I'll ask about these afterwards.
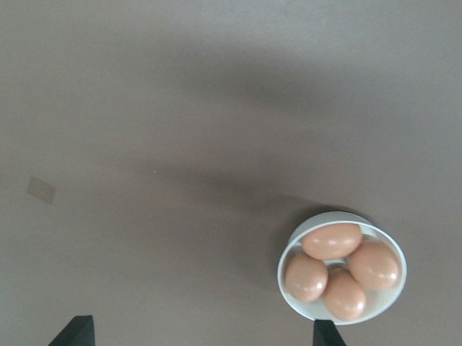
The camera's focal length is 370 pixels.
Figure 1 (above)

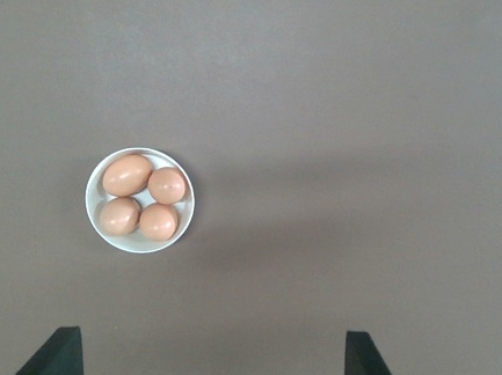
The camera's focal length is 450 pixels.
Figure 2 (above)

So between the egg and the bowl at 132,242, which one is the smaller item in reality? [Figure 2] the egg
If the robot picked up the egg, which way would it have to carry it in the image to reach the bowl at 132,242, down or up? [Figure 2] down
